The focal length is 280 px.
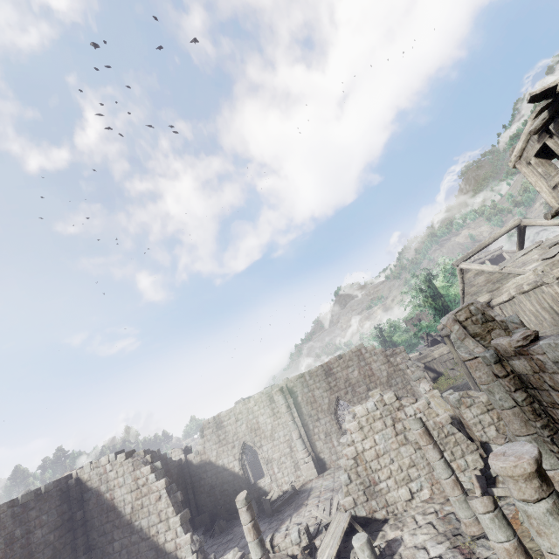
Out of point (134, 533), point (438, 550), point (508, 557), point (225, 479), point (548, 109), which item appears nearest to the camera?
point (508, 557)

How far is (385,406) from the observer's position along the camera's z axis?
12547 mm

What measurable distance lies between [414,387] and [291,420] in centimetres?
936

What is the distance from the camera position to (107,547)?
43.6 feet

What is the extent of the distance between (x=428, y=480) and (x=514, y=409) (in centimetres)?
660

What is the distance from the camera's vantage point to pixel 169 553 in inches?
499

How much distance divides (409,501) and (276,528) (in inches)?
311

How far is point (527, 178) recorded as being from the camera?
1117 centimetres

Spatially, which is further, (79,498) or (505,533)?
(79,498)

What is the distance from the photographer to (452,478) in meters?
8.93

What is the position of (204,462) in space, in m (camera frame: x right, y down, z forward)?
(-6.02, 14.76, 22.55)

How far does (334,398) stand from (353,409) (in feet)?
30.6

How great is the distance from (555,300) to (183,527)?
20.4 m

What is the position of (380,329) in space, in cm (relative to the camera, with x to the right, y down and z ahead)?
(1853, 923, 5134)

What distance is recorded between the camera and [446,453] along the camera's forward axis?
1158cm

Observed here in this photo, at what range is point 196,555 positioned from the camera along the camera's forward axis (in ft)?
40.8

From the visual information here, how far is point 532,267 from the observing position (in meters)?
14.2

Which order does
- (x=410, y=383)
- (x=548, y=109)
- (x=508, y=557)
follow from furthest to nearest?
(x=410, y=383) > (x=548, y=109) > (x=508, y=557)

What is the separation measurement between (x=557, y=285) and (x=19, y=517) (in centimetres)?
2602

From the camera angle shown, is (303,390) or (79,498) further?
(303,390)

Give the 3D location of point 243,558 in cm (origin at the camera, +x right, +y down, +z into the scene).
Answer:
(-150, 1157, 1159)

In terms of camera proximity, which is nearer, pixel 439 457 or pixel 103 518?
pixel 439 457

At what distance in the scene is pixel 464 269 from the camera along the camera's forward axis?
18.7 metres
